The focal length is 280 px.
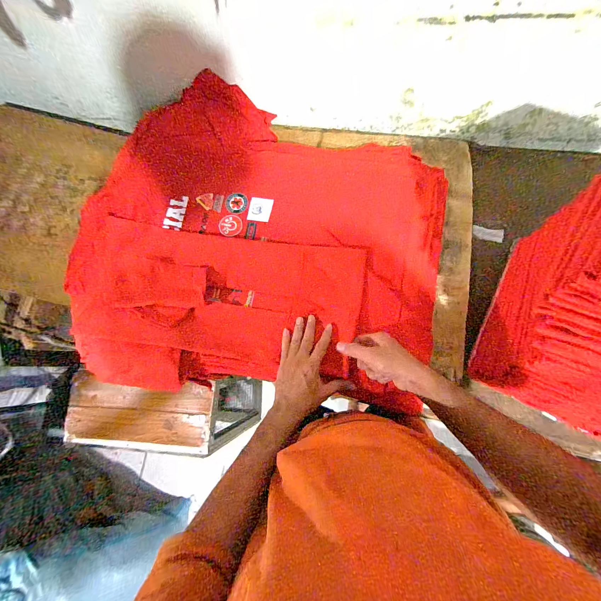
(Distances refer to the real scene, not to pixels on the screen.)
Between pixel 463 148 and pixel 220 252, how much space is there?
601mm

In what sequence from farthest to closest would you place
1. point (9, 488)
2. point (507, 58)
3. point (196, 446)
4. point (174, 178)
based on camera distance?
1. point (9, 488)
2. point (196, 446)
3. point (174, 178)
4. point (507, 58)

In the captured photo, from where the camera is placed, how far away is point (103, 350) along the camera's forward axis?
552mm

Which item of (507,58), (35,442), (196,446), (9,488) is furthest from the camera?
(35,442)

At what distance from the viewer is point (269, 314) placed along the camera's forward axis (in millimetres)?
565

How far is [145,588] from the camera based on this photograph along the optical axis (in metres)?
0.279

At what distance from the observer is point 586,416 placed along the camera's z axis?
0.428 meters

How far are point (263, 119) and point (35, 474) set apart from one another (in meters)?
1.562

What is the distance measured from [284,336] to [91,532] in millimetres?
1150

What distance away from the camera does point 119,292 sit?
57.8 centimetres

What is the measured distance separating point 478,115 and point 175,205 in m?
0.698

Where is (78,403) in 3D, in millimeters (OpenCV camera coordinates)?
(-679, 316, 867)

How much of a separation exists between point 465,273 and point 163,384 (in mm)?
646

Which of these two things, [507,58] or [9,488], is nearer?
[507,58]

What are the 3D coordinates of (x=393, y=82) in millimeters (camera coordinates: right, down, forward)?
(188, -441, 572)

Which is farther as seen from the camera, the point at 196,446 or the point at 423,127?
the point at 196,446

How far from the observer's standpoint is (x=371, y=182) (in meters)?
0.625

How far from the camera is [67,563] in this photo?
0.887 metres

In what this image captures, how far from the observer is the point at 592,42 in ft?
1.517

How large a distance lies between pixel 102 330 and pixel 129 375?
10.2 centimetres

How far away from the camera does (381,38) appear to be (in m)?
0.506

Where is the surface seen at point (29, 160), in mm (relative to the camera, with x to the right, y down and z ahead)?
(-690, -357, 722)
